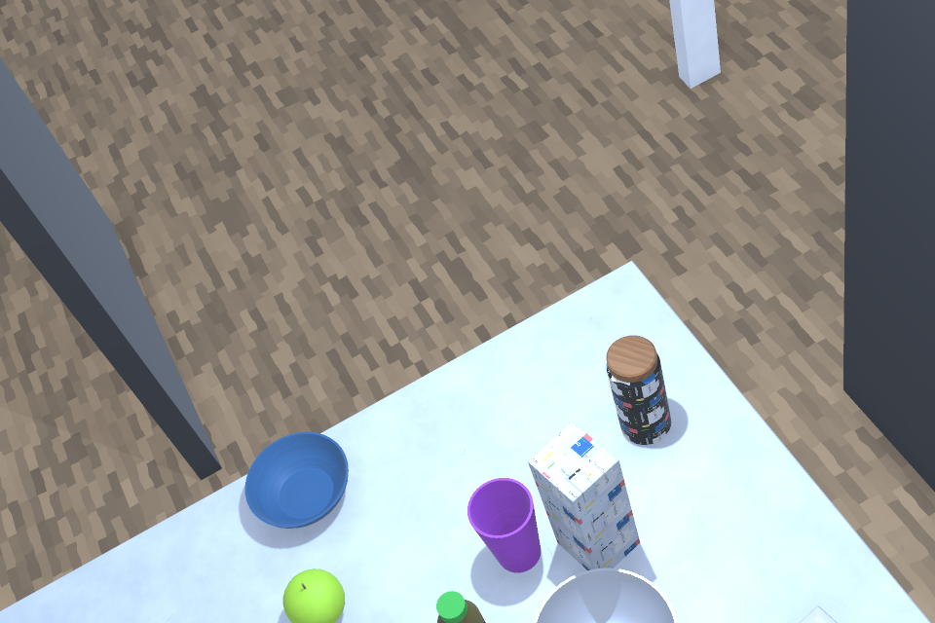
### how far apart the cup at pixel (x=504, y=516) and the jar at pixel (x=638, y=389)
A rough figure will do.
0.2m

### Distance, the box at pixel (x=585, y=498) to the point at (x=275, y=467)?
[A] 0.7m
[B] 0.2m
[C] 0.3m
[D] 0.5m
D

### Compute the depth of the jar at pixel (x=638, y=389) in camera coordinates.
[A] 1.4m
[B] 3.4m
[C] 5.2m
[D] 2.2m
A

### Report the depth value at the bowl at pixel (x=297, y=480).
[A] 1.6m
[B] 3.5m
A

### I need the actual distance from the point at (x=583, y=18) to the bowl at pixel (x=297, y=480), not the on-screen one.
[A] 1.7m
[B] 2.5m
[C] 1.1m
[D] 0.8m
A

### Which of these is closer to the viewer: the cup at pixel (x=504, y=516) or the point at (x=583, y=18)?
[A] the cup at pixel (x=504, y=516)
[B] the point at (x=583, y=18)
A

